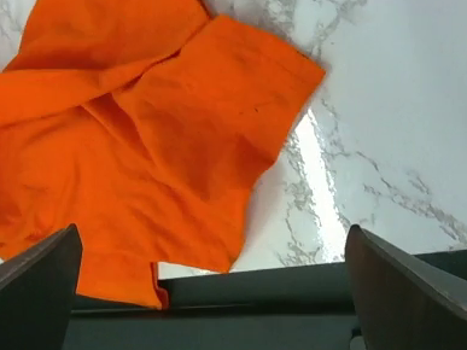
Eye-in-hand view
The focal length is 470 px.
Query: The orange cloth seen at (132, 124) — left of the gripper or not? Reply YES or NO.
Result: YES
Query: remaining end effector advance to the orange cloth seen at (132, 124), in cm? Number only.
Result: 18.4
